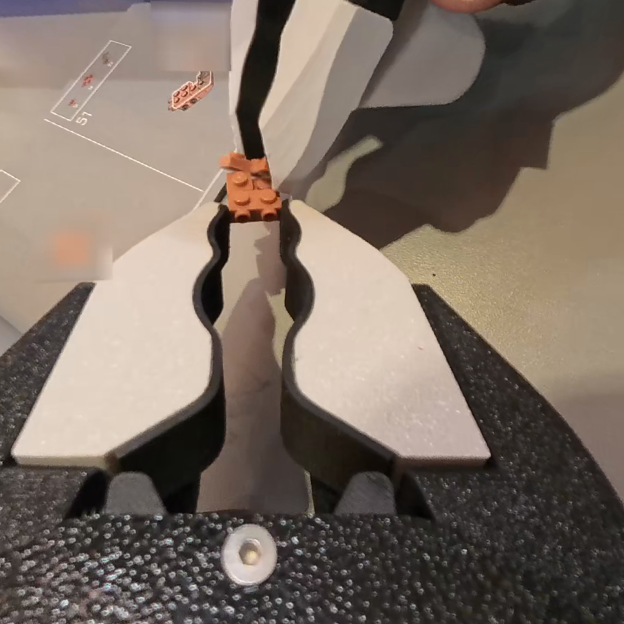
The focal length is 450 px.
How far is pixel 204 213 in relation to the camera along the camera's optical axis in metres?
0.11

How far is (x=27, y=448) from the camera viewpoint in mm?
62

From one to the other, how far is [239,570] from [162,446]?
20mm

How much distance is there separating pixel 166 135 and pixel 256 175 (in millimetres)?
91

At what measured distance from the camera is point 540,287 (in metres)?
0.16

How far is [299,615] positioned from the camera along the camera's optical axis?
0.163 feet

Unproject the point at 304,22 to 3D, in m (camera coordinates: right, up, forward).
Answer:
(-0.002, 0.072, 0.104)

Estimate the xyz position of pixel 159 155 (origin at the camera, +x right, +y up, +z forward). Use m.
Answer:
(-0.071, 0.073, 0.196)

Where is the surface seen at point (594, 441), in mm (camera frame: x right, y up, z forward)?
(76, -34, 143)

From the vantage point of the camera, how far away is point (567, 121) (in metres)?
0.17

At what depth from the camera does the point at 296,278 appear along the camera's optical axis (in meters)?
0.10

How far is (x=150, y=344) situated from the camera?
3.08 inches

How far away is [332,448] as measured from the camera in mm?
73

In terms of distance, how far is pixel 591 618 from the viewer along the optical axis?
0.188 ft
